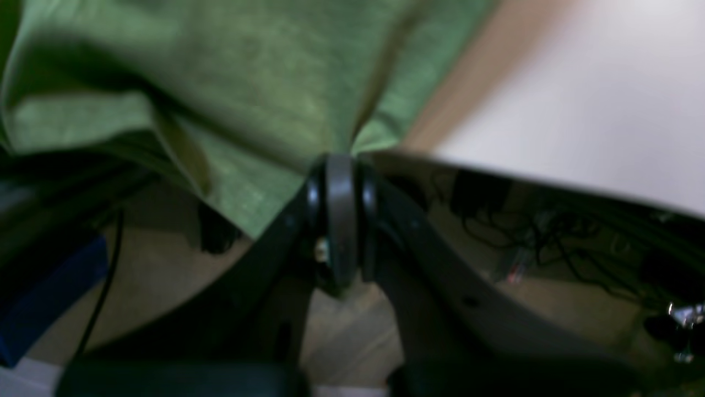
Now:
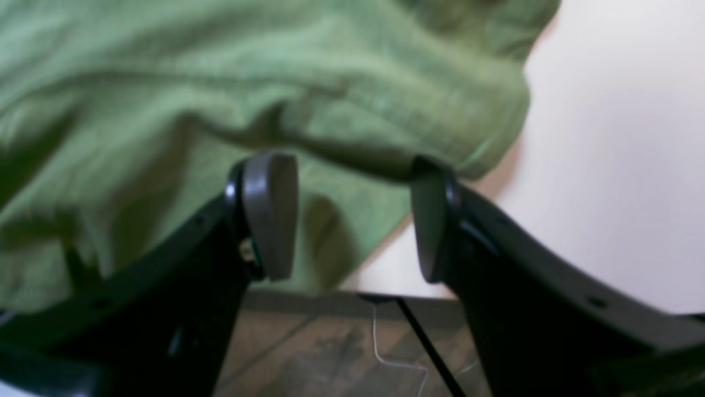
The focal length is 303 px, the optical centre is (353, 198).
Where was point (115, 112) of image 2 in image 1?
out of view
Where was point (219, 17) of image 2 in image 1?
out of view
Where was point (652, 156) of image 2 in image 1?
out of view
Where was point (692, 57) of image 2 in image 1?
out of view
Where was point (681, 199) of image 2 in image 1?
out of view
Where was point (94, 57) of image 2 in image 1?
out of view
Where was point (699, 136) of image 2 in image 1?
out of view
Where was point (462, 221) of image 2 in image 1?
on the gripper
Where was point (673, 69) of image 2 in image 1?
out of view
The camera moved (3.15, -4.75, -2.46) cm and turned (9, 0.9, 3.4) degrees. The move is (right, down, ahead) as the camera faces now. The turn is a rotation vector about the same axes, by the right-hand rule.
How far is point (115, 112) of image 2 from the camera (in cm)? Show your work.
In image 1: out of view, so can't triangulate
Estimated depth ≈ 11.1 cm
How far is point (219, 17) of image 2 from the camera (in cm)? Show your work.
In image 1: out of view, so can't triangulate
Estimated depth ≈ 11.7 cm
